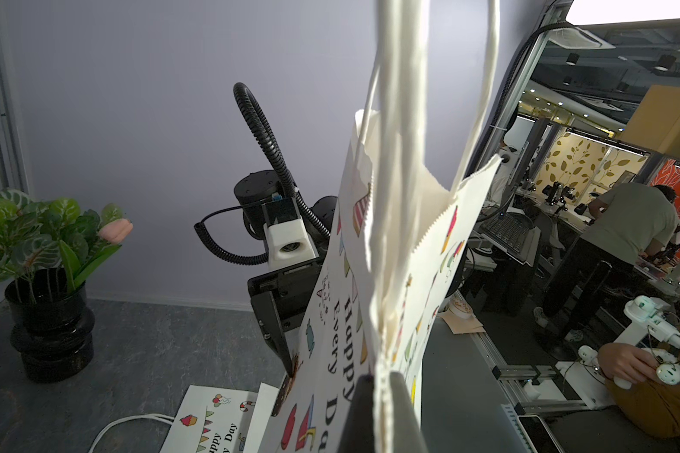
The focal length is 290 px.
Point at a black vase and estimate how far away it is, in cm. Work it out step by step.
Position in the image: (50, 338)
Edge pixels: (35, 274), (67, 377)
Size in pixels = sqrt((67 - 35)**2 + (377 - 274)**2) = 108 px
Actual size ~ 19.2 cm
Distance = focal length * actual size / size in pixels = 290 * 19.2 / 108 = 51.6 cm
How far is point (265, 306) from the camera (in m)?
0.246
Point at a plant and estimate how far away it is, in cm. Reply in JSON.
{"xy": [42, 235], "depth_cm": 46.2}
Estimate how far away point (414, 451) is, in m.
0.064
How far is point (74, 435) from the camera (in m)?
0.484
